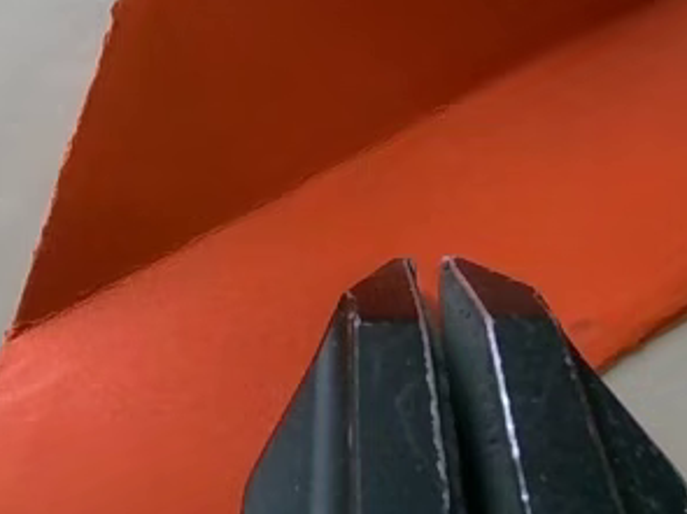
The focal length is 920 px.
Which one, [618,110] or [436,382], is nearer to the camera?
[436,382]

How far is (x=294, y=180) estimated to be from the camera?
118 millimetres

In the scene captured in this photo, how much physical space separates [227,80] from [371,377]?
0.054 metres

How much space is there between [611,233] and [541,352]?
0.044 metres

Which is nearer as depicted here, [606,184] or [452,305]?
[452,305]

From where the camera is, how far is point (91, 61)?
13.6cm

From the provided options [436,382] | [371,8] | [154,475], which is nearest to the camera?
[436,382]

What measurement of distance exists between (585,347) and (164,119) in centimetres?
5.6

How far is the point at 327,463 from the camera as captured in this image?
0.217 feet

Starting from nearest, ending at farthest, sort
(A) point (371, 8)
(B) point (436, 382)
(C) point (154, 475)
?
(B) point (436, 382)
(C) point (154, 475)
(A) point (371, 8)

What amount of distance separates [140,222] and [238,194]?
1.3cm

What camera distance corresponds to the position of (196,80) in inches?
4.39

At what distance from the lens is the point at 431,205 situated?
4.61 inches

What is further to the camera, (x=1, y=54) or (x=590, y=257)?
(x=1, y=54)

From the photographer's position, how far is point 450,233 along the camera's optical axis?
11.5cm

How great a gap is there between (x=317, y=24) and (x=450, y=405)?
0.196 feet

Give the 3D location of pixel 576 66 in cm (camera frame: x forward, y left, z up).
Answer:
(12.6, -3.2, 2.6)

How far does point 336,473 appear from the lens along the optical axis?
0.065 metres

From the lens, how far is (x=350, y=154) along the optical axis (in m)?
0.120

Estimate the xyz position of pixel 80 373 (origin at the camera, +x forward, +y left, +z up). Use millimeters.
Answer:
(103, 29, -13)

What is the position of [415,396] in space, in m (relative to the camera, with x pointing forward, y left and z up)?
(0.070, -0.005, -0.010)

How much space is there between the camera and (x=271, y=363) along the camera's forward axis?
0.338 ft

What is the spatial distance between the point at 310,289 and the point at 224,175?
1.8cm
